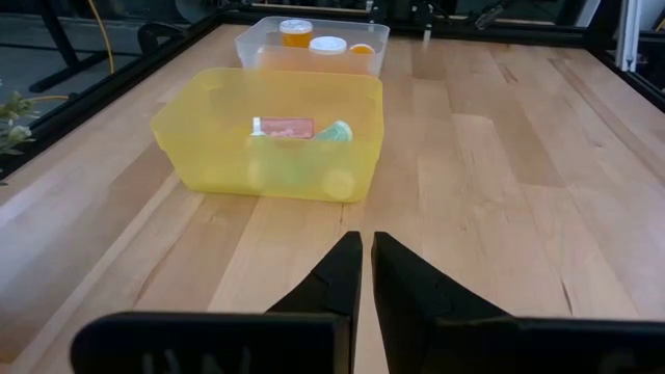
Align with the yellow bin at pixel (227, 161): left or right?
Answer: Left.
how far ahead of the gripper tips is the yellow bin along its axis
Answer: 17.3 cm.
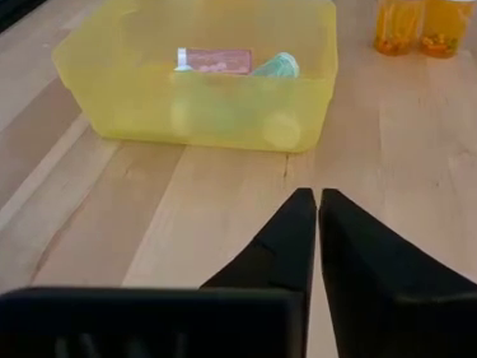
Align with the yellow bin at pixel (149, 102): left or right?
Answer: Left.
how far ahead of the gripper tips is the yellow bin along its axis
Answer: 17.3 cm.
